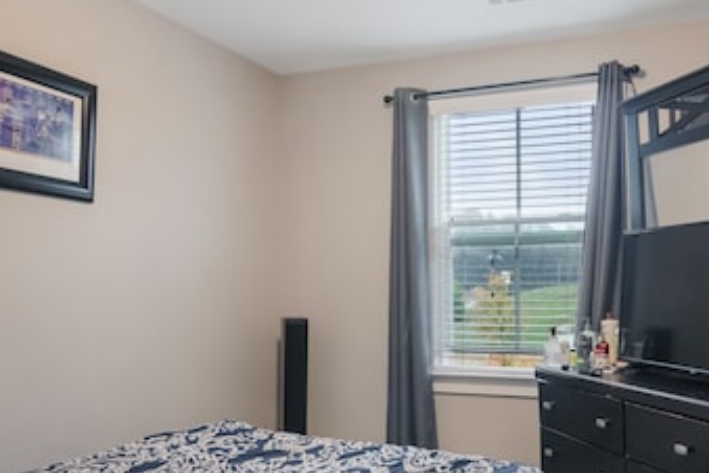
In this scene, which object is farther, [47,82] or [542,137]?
[542,137]

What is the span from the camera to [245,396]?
4.02 meters

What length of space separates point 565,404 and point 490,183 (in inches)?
58.7

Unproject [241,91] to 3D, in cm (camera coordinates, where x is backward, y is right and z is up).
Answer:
(-420, -65, 85)

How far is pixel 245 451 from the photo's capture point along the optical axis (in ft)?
8.35

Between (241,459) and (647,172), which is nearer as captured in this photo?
(241,459)

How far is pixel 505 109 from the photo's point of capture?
386 cm

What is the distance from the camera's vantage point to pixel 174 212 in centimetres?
364

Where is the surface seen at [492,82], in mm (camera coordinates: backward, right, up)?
(-3876, 808, 872)

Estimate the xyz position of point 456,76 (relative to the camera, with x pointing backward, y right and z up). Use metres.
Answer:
(-3.99, 0.62, 0.93)

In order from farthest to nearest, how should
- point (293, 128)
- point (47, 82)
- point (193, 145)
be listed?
point (293, 128) > point (193, 145) > point (47, 82)

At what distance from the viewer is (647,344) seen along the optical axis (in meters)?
2.85

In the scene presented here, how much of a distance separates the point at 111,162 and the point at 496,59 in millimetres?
2142

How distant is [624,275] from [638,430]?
87 cm

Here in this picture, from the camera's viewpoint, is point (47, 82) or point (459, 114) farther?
point (459, 114)

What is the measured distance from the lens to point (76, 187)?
3.08m

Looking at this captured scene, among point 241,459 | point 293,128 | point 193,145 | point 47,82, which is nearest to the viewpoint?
point 241,459

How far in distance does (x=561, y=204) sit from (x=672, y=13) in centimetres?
109

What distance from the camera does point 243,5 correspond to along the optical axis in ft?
11.5

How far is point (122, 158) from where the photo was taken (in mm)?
3355

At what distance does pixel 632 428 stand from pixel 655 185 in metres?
1.27

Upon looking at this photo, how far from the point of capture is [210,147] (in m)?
3.91

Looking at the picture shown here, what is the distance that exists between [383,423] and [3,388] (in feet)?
6.83
